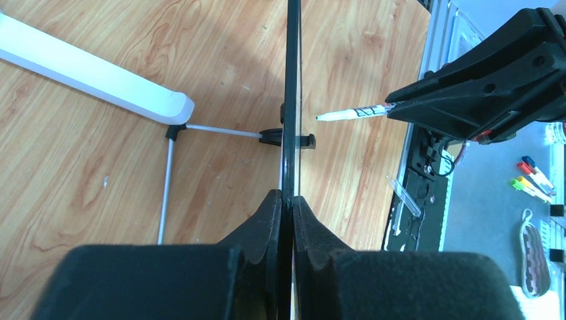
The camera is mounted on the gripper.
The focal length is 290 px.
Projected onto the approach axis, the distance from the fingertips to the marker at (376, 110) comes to 13.4 cm.
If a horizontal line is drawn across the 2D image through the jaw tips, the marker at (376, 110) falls above it.
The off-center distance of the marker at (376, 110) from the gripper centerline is 8.2 cm to the right.
